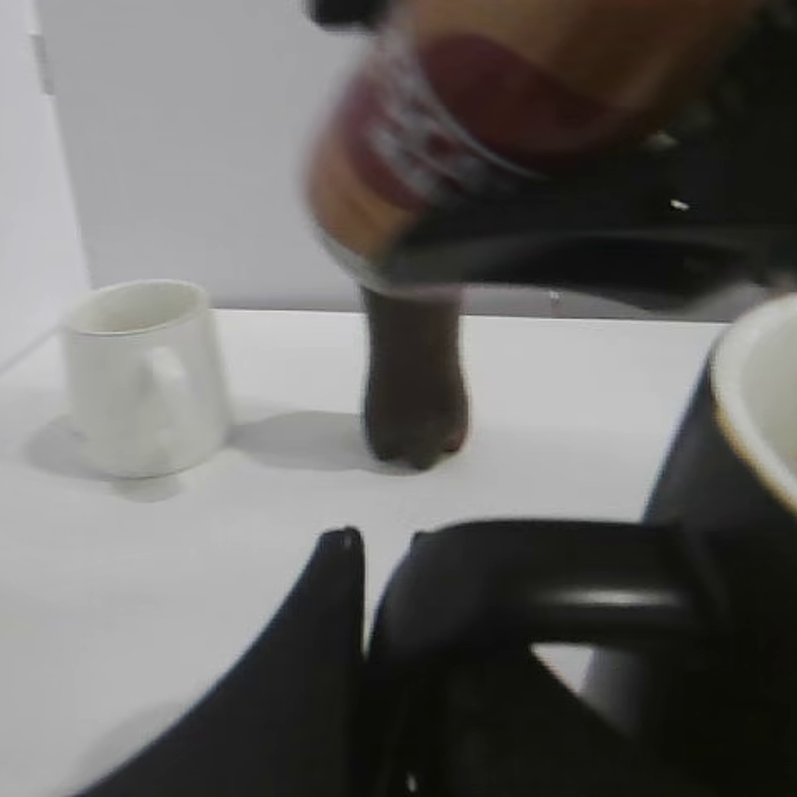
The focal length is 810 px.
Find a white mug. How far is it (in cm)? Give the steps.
Pixel: (150, 376)
Endpoints: (67, 390), (224, 368)
Apparent span = √((224 - 67)² + (390 - 368)²) = 159 px
Actual span ≈ 8.5 cm
Depth = focal length × actual span / apparent span = 810 × 8.5 / 159 = 43.3 cm
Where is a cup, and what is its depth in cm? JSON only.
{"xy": [779, 563], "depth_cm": 6.9}
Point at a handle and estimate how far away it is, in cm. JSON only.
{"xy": [580, 581], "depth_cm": 7.2}
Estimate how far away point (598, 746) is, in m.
0.068
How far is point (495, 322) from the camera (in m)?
0.623
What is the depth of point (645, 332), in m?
0.593
